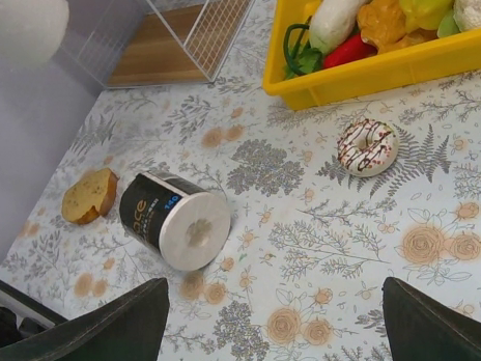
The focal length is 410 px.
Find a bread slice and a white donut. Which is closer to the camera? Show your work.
Bread slice: pixel (87, 201), depth: about 67.1 cm
White donut: pixel (368, 142), depth: about 46.2 cm
Compare the depths: 46.2 < 67.1
Closer: white donut
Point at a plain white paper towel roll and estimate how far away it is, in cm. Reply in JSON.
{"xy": [13, 18], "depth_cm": 48.4}
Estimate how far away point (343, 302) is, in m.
0.429
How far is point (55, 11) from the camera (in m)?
0.525
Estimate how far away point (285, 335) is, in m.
0.444
